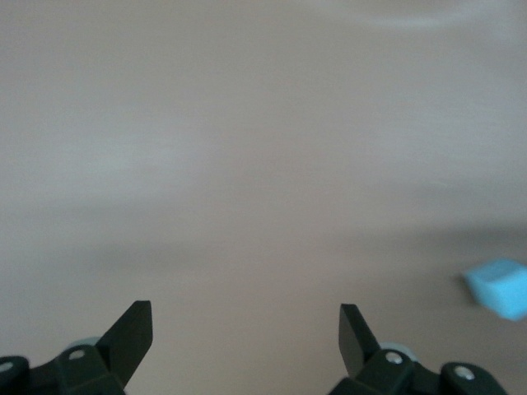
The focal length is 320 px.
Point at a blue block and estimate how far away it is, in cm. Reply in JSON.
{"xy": [496, 283], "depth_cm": 46.6}
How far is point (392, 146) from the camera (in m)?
0.50
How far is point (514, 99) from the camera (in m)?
0.48
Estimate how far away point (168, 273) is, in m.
0.54
